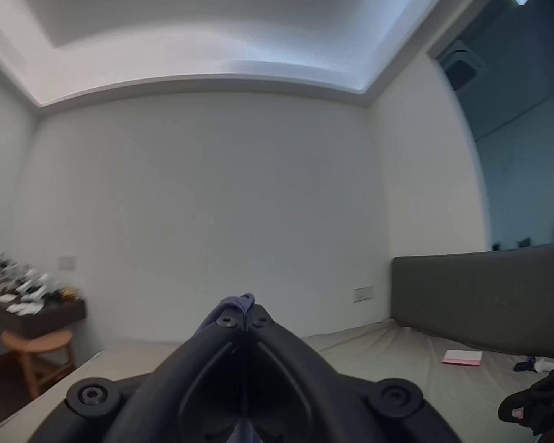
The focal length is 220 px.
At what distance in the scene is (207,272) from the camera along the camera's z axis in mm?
1302

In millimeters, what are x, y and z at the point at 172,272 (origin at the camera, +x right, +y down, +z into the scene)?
(-657, 337, 1249)

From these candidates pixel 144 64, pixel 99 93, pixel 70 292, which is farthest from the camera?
pixel 144 64

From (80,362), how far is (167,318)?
0.93 meters

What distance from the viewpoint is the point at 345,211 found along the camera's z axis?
158.1 cm

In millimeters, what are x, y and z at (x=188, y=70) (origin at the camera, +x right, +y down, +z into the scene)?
(-672, -1213, 1361)

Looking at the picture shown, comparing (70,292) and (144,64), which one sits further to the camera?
(144,64)

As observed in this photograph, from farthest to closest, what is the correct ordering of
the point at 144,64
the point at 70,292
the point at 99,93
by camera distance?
1. the point at 144,64
2. the point at 99,93
3. the point at 70,292

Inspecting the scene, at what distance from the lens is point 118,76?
121.8cm

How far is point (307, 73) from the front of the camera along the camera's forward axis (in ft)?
5.21

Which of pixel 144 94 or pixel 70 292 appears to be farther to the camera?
pixel 144 94

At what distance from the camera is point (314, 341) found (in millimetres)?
1289

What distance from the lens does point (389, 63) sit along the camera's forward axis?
122.5 cm

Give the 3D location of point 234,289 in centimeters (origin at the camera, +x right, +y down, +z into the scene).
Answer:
(-26.2, 43.3, 132.5)

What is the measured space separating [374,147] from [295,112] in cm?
75.1

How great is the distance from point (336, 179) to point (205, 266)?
112.1 centimetres

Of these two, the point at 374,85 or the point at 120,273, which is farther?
the point at 374,85

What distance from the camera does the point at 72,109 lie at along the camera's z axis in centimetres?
118.3

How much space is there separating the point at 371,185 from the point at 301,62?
124.0 centimetres

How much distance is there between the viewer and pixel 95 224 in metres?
1.16

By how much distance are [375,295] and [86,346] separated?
87.43 inches

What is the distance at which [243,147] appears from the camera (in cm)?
147.7

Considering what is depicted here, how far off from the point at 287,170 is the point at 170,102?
108.7 centimetres
